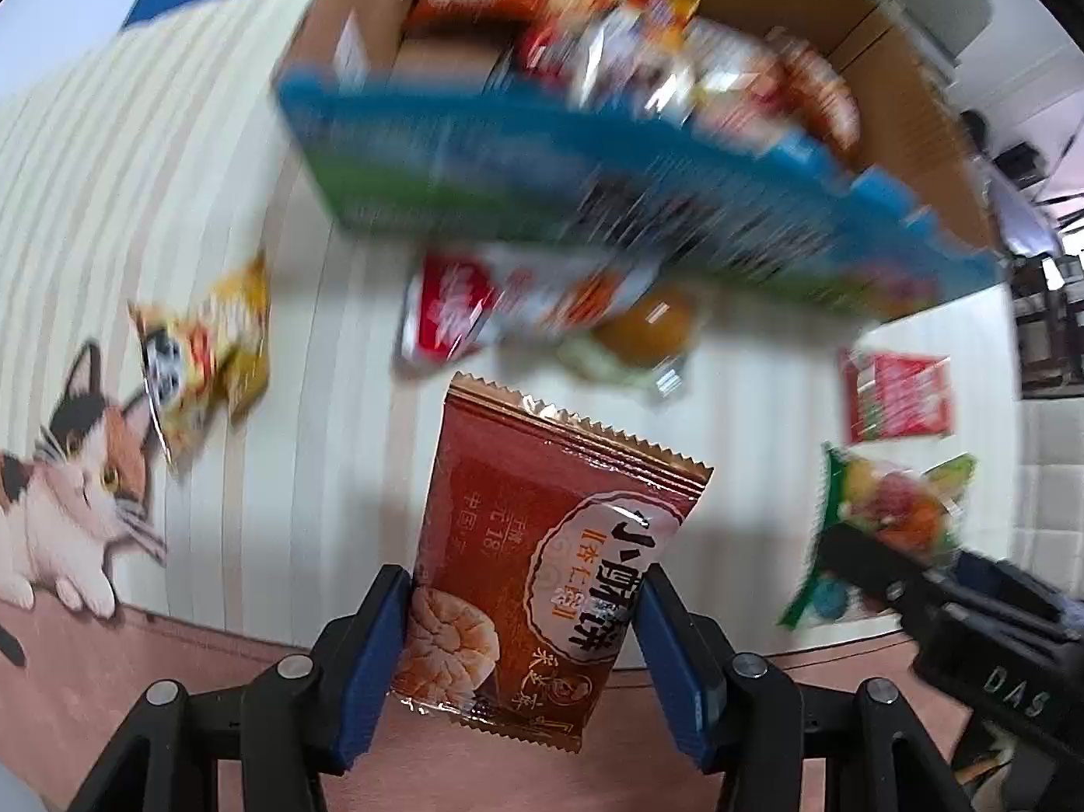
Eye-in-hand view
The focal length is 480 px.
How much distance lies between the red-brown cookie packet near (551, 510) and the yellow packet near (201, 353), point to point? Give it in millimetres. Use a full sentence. The distance separating the red-brown cookie packet near (551, 510) and the yellow packet near (201, 353) is roughly 202 millimetres.
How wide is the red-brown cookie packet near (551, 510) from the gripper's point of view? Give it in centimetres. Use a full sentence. For the red-brown cookie packet near (551, 510), the width is 5 centimetres.
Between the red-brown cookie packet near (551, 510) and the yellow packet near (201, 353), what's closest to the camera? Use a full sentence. Of the red-brown cookie packet near (551, 510) and the yellow packet near (201, 353), the lower depth value goes to the red-brown cookie packet.
